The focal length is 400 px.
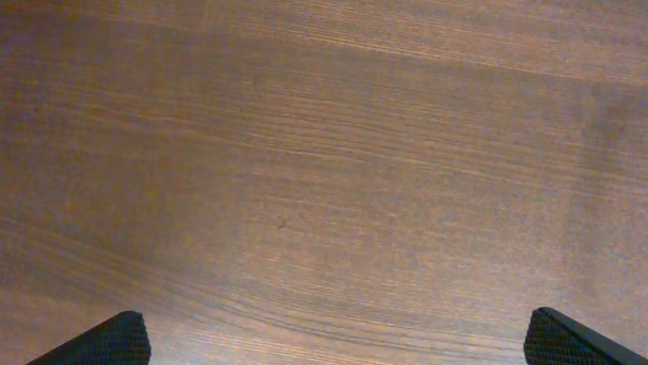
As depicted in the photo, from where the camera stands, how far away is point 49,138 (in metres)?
0.41

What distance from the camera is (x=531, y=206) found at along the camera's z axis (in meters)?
0.35

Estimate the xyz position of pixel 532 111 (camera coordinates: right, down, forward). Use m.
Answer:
(0.191, -0.065, 0.358)

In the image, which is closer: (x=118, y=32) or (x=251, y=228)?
(x=251, y=228)

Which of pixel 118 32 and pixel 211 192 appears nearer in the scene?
pixel 211 192

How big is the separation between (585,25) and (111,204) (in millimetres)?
479

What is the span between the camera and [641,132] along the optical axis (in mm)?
345

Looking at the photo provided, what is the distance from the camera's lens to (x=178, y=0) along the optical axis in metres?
0.41

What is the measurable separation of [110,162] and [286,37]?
0.691ft

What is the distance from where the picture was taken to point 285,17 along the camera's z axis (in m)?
0.39

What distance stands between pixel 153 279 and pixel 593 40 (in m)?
0.47

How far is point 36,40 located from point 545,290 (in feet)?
1.81

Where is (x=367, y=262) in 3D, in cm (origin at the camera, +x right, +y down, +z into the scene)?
(4.0, 7.3, 36.2)

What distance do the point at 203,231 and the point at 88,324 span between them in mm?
144

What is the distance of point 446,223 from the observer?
14.08 inches

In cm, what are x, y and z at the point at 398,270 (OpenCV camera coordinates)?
(6.8, 8.0, 35.9)

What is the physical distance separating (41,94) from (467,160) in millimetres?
425

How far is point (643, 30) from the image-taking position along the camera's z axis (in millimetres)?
353

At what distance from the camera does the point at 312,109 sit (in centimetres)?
38.1

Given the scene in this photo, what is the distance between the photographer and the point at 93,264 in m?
0.39
